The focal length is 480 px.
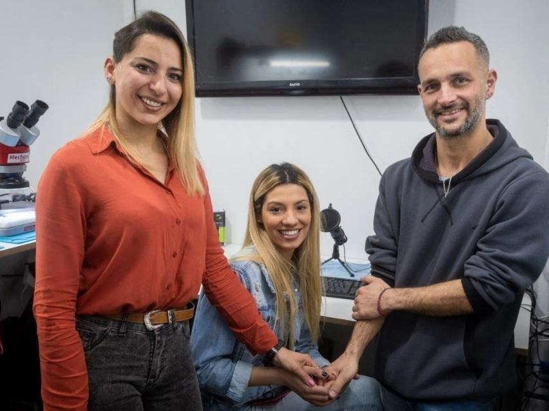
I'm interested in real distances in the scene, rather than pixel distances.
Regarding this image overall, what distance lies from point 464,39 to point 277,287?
3.09 feet

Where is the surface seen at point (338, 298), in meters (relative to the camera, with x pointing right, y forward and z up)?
(0.28, 2.09, -0.41)

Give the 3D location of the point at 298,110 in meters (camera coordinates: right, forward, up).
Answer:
(0.13, 2.64, 0.53)

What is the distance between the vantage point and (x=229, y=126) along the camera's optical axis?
282cm

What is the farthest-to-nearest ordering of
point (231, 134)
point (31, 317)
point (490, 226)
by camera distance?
1. point (231, 134)
2. point (31, 317)
3. point (490, 226)

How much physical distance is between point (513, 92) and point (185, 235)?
1770mm

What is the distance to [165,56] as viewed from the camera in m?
1.21

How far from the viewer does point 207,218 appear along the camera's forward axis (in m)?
1.38

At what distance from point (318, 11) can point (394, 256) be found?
1442mm

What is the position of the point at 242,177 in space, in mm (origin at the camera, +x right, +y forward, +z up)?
(-189, 2851, 168)

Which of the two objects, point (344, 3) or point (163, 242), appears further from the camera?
point (344, 3)

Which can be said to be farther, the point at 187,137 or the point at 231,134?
the point at 231,134

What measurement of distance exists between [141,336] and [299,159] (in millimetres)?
1688

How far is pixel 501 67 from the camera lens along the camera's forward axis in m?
2.21

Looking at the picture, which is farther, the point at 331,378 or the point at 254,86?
the point at 254,86

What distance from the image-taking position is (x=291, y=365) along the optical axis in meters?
1.46

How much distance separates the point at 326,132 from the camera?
2.60m

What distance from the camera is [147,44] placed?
3.91 feet

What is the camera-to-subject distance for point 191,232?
125 centimetres

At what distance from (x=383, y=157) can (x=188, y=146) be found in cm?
143

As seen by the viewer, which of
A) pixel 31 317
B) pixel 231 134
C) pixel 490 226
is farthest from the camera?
pixel 231 134

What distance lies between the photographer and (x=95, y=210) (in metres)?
1.09

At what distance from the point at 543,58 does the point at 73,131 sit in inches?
99.5
